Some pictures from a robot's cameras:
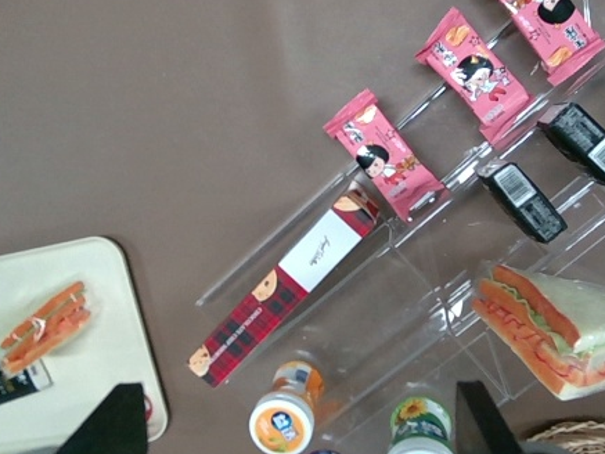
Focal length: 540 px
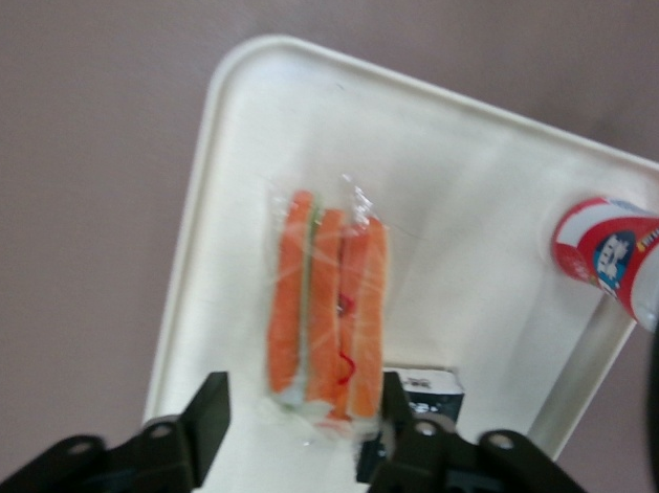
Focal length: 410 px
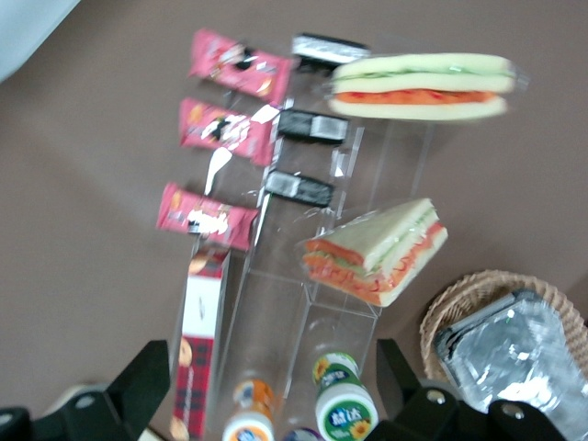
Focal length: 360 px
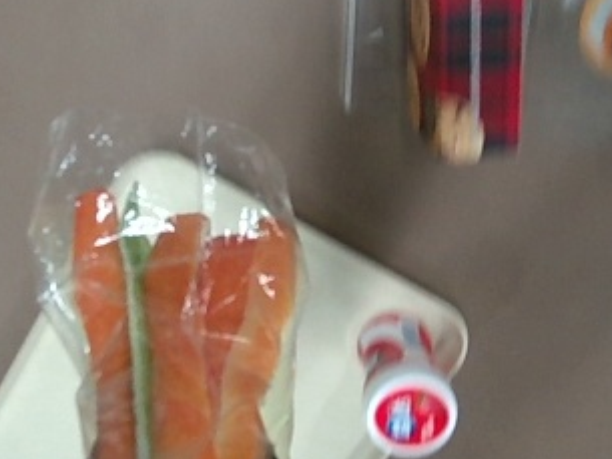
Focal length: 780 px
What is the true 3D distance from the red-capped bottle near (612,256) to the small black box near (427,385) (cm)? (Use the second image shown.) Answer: 11.7 cm.
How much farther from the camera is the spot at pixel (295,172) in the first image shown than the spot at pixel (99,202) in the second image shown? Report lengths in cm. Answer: 38.3 cm.
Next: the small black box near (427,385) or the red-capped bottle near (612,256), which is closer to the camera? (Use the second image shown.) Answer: The red-capped bottle.
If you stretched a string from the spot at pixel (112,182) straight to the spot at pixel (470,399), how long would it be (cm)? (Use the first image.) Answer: 59.5 cm.
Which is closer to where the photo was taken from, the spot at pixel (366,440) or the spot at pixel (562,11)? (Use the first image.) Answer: The spot at pixel (562,11).
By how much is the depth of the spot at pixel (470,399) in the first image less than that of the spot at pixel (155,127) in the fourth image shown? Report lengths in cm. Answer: 36.7 cm.
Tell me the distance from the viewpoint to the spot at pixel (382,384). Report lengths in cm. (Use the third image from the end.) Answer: 13.2 cm.
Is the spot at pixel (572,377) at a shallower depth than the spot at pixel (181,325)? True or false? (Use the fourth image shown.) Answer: False.
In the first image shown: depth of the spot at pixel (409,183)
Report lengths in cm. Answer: 51.0 cm.
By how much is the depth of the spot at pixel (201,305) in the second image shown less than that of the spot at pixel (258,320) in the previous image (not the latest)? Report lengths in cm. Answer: 30.9 cm.
